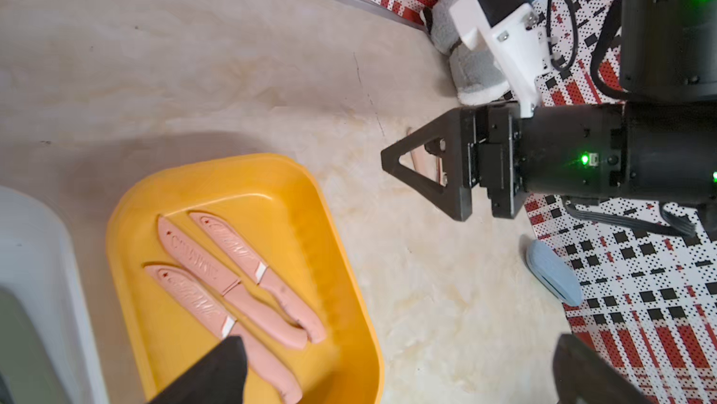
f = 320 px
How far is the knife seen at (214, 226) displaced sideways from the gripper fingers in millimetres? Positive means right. -175
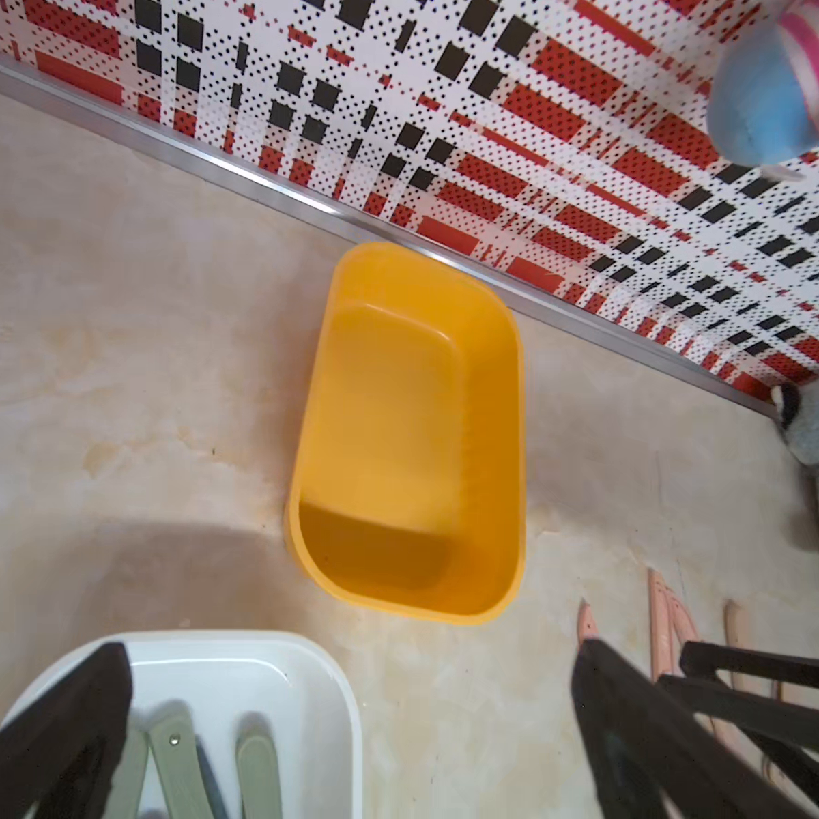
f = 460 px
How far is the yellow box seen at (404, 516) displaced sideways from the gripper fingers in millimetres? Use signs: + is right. 43
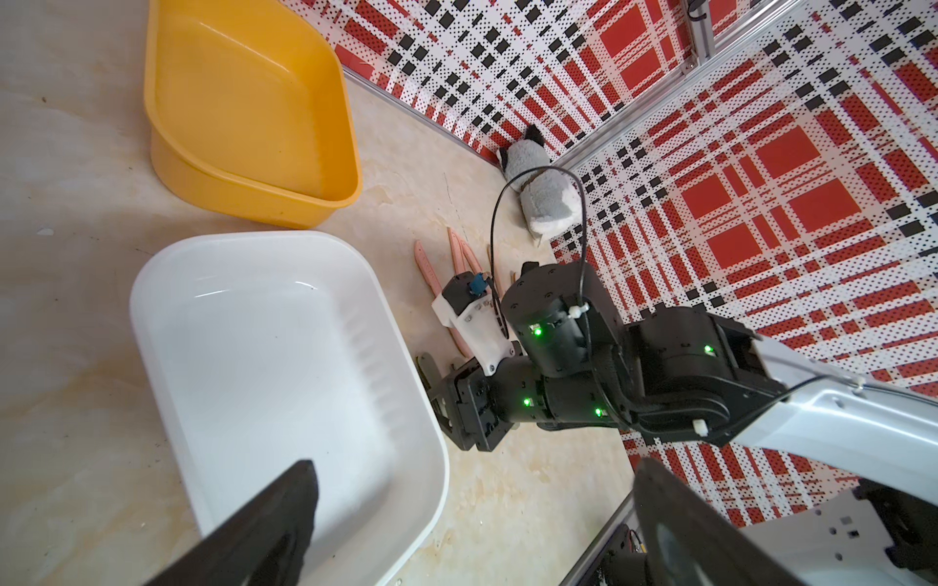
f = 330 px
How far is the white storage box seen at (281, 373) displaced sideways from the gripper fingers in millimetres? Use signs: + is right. -161
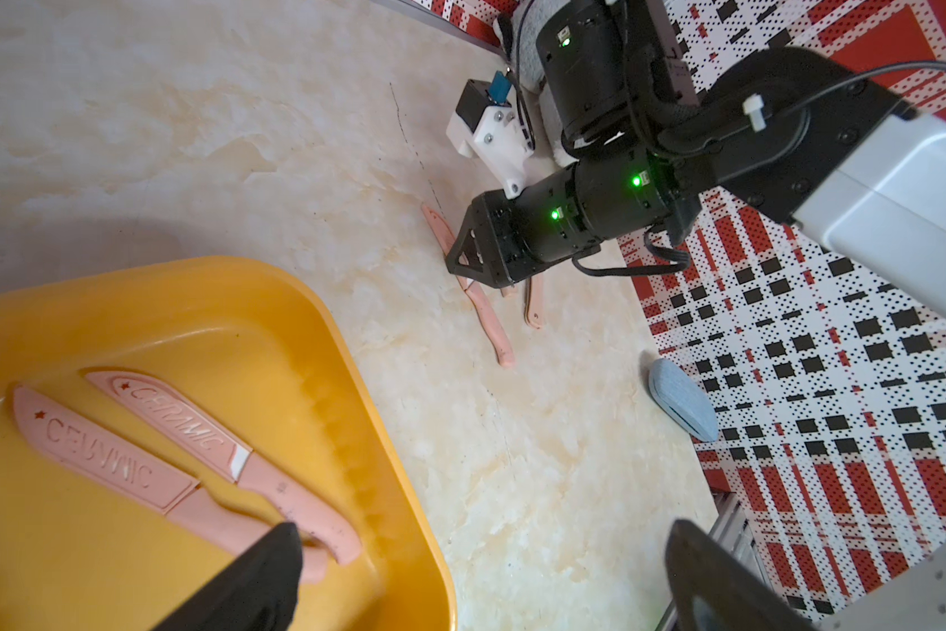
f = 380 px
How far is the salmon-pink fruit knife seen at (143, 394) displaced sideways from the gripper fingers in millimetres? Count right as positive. -181
